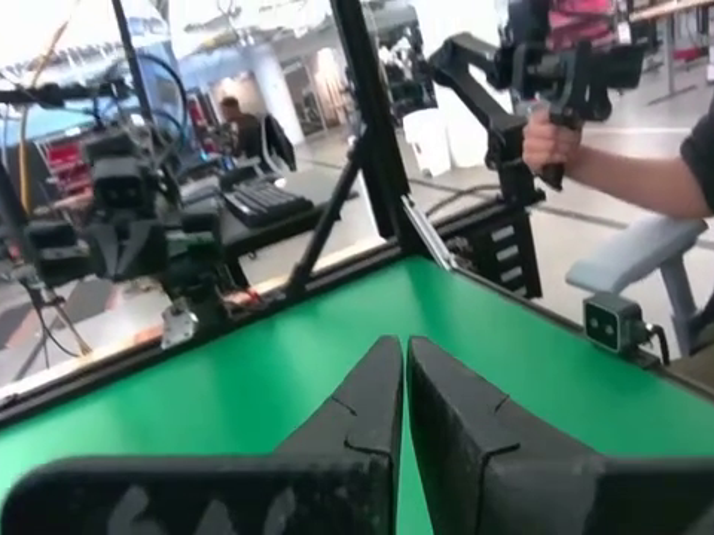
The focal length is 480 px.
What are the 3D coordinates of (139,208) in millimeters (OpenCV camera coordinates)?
(-233, -63, 514)

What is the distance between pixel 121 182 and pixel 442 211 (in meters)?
0.616

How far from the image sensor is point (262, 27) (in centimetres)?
449.9

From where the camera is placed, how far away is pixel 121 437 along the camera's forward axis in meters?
0.588

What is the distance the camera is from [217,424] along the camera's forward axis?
555 mm

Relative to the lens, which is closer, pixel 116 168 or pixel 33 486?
pixel 33 486

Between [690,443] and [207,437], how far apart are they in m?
0.456

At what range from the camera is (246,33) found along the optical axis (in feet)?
14.740

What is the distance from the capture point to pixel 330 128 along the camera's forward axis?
492.0 centimetres

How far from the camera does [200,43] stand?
444.1cm

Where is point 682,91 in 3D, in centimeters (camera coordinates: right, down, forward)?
(333.7, -181.0, 489.6)

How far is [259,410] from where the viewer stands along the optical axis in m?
0.555

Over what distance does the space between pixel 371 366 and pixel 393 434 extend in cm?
2.4

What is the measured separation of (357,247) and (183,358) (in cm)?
36.8

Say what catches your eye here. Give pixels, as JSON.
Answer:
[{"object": "dark handle", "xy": [579, 75]}]

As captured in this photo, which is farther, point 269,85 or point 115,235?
point 269,85

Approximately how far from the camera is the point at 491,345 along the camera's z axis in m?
0.538
